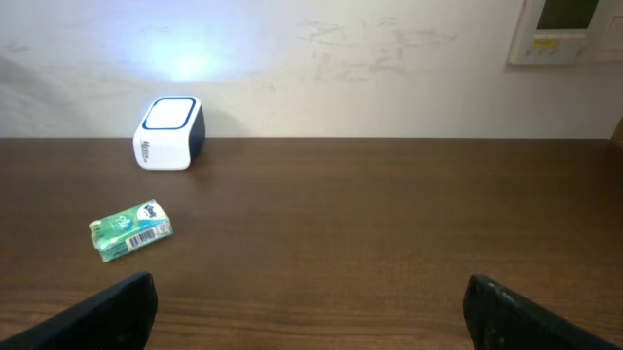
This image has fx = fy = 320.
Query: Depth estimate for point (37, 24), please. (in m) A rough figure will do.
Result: 0.55 m
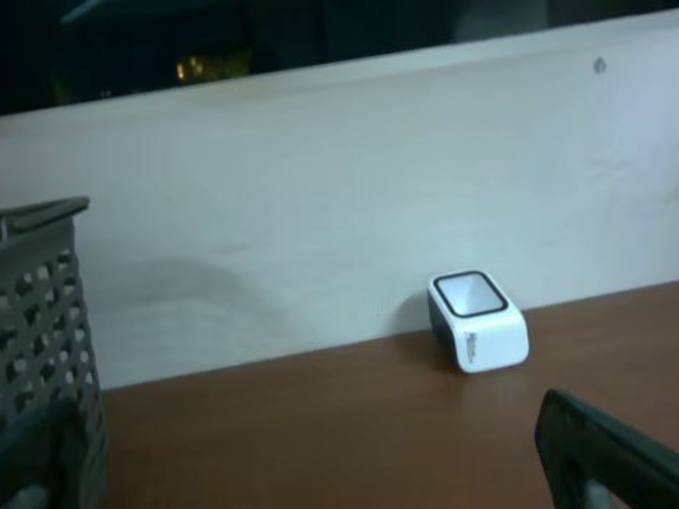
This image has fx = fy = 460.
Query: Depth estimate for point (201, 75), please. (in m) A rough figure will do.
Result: 0.60 m
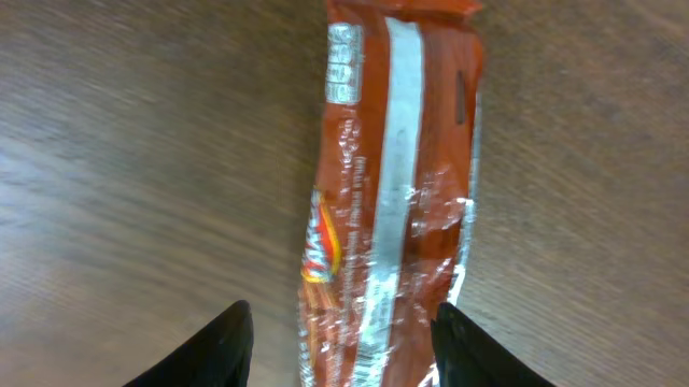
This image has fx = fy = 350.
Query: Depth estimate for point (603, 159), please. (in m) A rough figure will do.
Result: 0.13 m
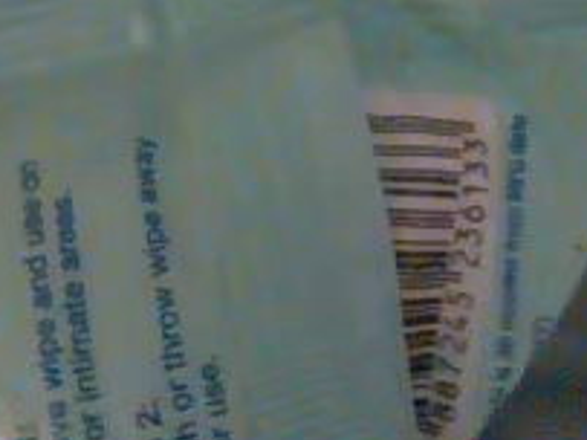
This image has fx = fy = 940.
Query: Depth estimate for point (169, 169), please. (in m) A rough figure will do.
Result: 0.07 m
